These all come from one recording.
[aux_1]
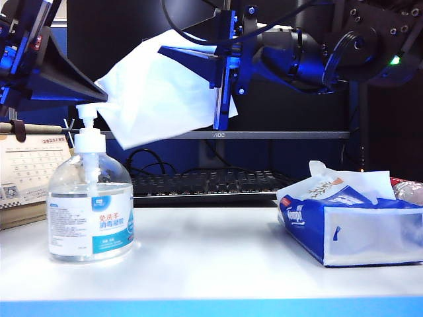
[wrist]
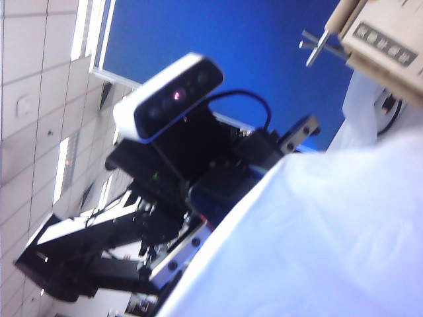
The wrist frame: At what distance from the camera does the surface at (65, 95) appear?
Roughly 3.87 m
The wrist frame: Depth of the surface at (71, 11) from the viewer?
Roughly 3.38 m
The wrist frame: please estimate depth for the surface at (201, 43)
Roughly 0.51 m
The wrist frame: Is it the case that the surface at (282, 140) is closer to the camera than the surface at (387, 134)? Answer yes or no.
Yes
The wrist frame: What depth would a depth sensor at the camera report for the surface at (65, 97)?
Roughly 3.88 m
